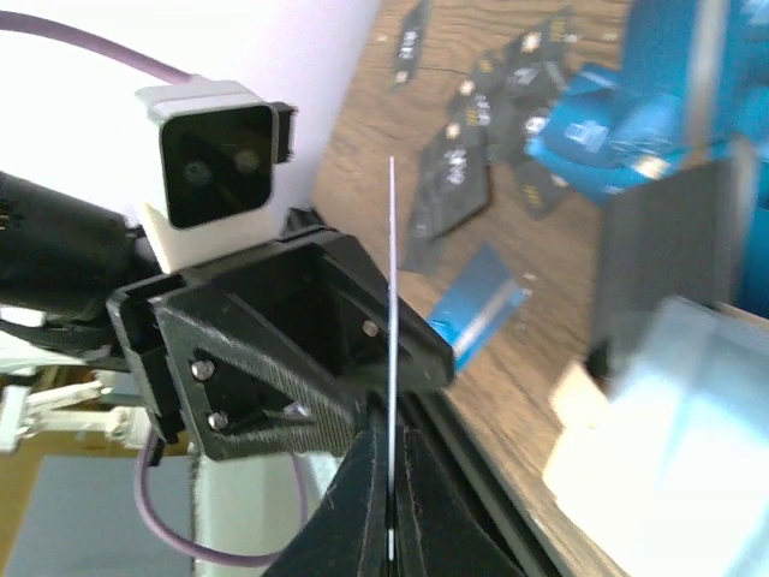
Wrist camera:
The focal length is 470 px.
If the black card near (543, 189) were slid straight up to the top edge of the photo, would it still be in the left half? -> no
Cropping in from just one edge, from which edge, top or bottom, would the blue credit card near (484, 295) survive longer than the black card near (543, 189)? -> top
